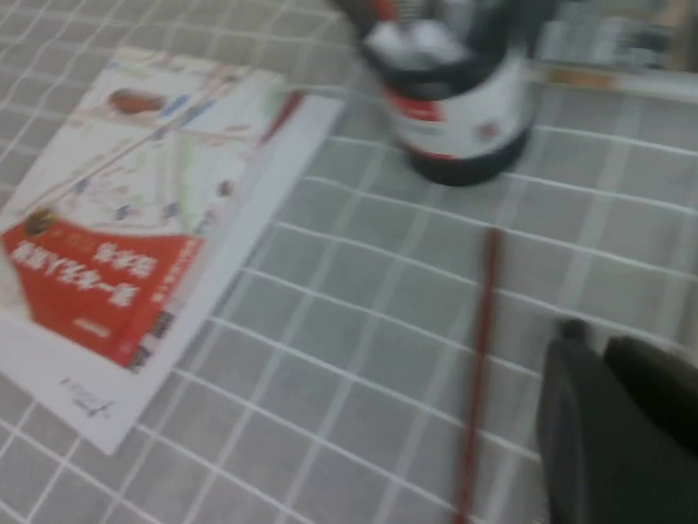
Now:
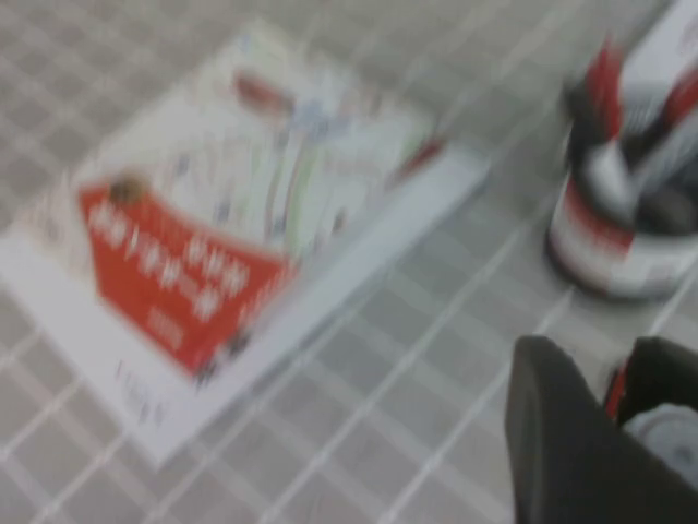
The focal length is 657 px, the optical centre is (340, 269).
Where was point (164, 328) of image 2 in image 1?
[91, 330]
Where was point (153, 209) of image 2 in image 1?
[62, 234]
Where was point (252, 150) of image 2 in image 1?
[137, 156]
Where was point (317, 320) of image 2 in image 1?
[223, 281]
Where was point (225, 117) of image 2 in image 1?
[109, 136]
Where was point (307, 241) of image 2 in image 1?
[199, 217]
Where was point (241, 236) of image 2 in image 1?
[142, 231]
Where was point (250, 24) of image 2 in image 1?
[115, 52]
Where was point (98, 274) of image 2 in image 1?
[28, 304]
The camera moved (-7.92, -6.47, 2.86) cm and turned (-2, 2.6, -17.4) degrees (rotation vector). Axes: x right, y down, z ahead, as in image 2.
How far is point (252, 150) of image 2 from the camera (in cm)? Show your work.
Same point in image 1: (137, 156)
Lens distortion: small
Without the rotation = (137, 156) rotated by (2, -2.6, 17.4) degrees = (150, 69)
Disparity in x = 150 - 252 = -102 px
Pixels from centre = 150 - 340 = -190 px
Depth = (focal length × move right - pixels from centre × move ahead) / disparity = (657 × (-7.92) - (-190) × 2.86) / (-102) = (-5203.44 - (-543.4)) / (-102) = -4660.04 / (-102) = 45.7 cm
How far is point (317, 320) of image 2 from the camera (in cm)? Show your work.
Same point in image 1: (223, 281)
Lens distortion: small
Without the rotation = (223, 281) rotated by (2, -2.6, 17.4) degrees = (198, 218)
Disparity in x = 198 - 317 = -119 px
Pixels from centre = 198 - 340 = -142 px
Depth = (focal length × move right - pixels from centre × move ahead) / disparity = (657 × (-7.92) - (-142) × 2.86) / (-119) = (-5203.44 - (-406.12)) / (-119) = -4797.32 / (-119) = 40.3 cm
